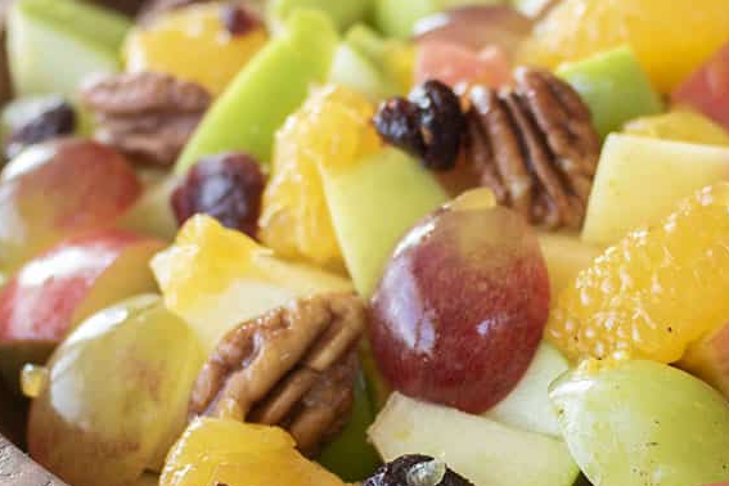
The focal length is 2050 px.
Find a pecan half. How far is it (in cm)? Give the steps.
Pixel: (288, 368)
Opposite edges: (190, 414), (364, 329)
Size in pixels = √((364 − 190)² + (414 − 329)²) = 194 px
Physical size ≈ 2.1 cm
Distance from the camera = focal length × physical size ÷ size in pixels = 2050 × 2.1 ÷ 194 = 22.2 cm
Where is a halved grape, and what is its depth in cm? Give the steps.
Pixel: (460, 305)
Opposite edges: (428, 400), (490, 194)
Size in pixels = √((490 − 428)² + (400 − 194)²) = 215 px
Physical size ≈ 2.4 cm
Distance from the camera = focal length × physical size ÷ size in pixels = 2050 × 2.4 ÷ 215 = 22.9 cm
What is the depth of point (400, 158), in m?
0.246
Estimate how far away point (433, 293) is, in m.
0.224
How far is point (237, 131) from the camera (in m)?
0.261
